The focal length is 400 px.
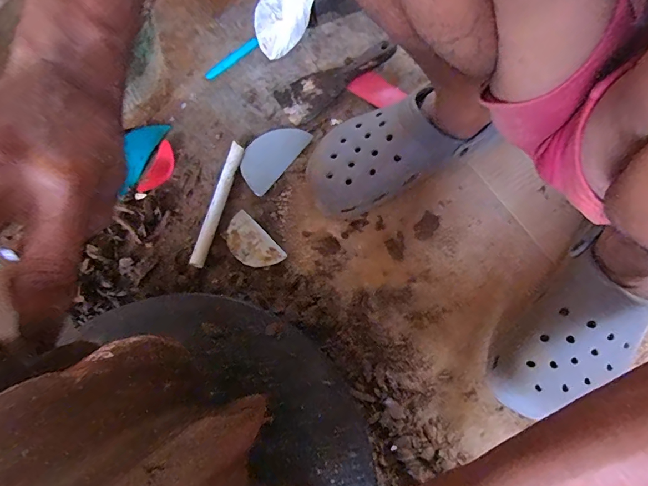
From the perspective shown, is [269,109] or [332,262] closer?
[332,262]

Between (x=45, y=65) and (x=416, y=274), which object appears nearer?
(x=45, y=65)

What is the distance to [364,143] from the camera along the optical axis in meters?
0.48

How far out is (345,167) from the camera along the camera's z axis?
474mm

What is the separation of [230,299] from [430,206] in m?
0.27

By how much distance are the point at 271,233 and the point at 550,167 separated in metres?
0.31

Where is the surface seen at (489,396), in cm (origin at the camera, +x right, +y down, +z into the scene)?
(17.9, 16.7, 43.7)

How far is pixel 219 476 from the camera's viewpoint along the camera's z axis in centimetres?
38.0

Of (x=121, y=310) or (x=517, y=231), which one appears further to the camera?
(x=517, y=231)

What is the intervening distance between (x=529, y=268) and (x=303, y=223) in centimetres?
27.8

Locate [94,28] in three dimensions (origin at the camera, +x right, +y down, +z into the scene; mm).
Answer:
(-133, -124, 234)

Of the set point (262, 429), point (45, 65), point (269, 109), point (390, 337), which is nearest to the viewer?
point (45, 65)

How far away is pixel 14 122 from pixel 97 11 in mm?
96

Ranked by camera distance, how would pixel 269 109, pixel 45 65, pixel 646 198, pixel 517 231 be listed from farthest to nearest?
1. pixel 269 109
2. pixel 517 231
3. pixel 45 65
4. pixel 646 198

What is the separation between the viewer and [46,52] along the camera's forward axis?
0.23m

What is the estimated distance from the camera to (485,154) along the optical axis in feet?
1.75

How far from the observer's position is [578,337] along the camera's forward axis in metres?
0.40

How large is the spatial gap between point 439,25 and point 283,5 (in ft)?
1.37

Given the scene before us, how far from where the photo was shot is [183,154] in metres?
0.54

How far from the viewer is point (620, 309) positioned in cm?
38.7

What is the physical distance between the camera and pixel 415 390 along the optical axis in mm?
439

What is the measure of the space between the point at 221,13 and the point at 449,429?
2.180 feet

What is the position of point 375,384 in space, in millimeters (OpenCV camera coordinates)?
(56, 154, 437)
